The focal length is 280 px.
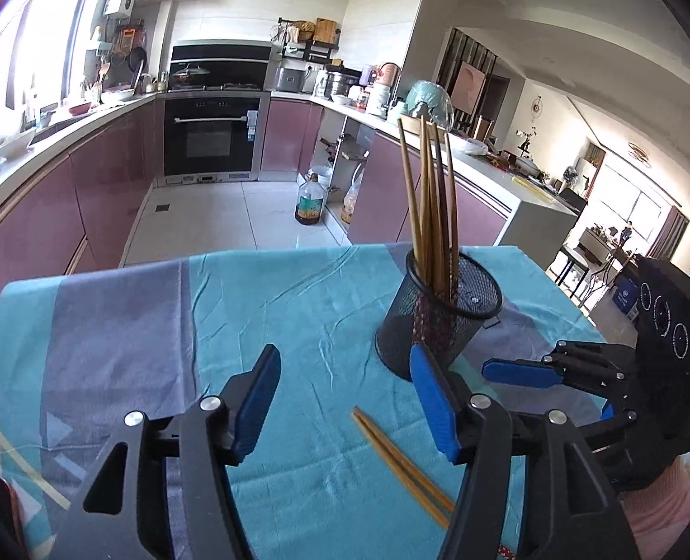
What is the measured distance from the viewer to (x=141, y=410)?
5.81 inches

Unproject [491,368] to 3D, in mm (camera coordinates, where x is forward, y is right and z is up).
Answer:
(161, 98, -60)

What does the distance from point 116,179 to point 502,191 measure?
5.347 ft

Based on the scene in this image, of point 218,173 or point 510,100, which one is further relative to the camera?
point 510,100

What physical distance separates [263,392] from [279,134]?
89.35 inches

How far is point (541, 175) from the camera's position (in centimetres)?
183.3

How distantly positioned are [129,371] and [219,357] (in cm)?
8.2

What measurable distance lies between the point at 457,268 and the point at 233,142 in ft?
7.068

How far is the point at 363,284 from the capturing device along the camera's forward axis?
318 millimetres

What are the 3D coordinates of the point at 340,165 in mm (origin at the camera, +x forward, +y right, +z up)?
(1637, -29, 719)

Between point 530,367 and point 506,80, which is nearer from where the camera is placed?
point 530,367

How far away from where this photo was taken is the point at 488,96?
2948 mm

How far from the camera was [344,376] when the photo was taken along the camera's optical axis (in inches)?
8.84

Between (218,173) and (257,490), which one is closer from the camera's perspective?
(257,490)

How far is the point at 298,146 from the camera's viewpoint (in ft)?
6.861

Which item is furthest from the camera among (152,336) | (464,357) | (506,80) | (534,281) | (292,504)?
(506,80)

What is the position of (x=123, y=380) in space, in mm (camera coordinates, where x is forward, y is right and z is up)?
(158, -176, -81)

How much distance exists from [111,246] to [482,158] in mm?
1737

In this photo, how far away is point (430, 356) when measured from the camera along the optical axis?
0.342 feet

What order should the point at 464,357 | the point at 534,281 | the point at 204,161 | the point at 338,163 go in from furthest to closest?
the point at 204,161, the point at 338,163, the point at 534,281, the point at 464,357

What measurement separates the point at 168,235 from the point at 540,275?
1.724 m

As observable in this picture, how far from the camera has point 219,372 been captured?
196 millimetres

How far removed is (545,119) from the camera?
10.714ft
